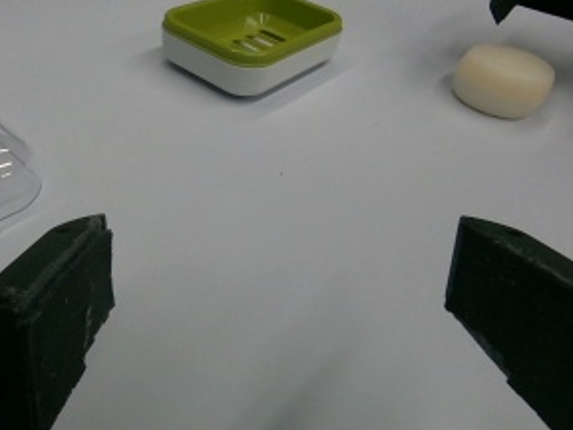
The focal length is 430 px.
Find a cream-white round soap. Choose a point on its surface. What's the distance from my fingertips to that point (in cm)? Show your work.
Where the fingertips would meet: at (279, 239), depth ≈ 11.4 cm
Cream-white round soap: at (504, 76), depth ≈ 31.8 cm
Forward = object depth - fingertip depth = 31.8 - 11.4 = 20.4 cm
Right of the fingertips ≈ 18.4 cm
Down from the fingertips ≈ -10.7 cm
Straight-line distance = √(forward² + right² + down²) = √(20.4² + 18.4² + (-10.7)²) = 29.5 cm
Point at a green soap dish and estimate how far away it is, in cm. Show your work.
Pixel: (249, 36)
Edges: (174, 62), (339, 17)
Apparent size = √((339 - 174)² + (62 - 17)²) = 171 px
True size ≈ 13.8 cm
Distance from the camera = focal length · true size / apparent size = 430 · 13.8 / 171 = 34.7 cm
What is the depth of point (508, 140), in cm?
31.9
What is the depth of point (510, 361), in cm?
8.1
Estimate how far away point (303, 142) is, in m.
0.28
